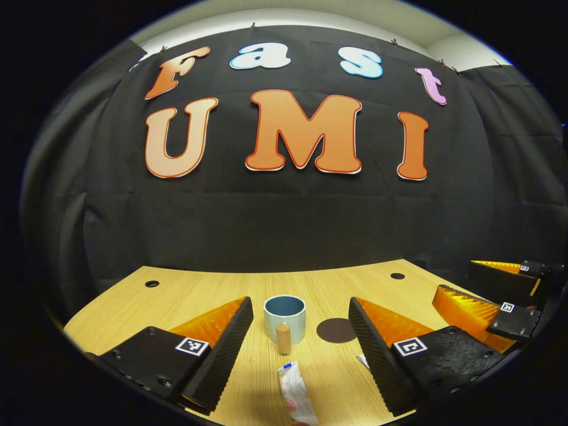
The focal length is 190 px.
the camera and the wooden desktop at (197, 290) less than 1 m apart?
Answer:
Yes
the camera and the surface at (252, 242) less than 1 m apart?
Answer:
Yes
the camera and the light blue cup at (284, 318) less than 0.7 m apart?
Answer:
Yes
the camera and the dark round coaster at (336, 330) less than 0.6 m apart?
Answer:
Yes
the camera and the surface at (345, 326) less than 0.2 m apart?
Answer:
No
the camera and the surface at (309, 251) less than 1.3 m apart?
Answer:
Yes
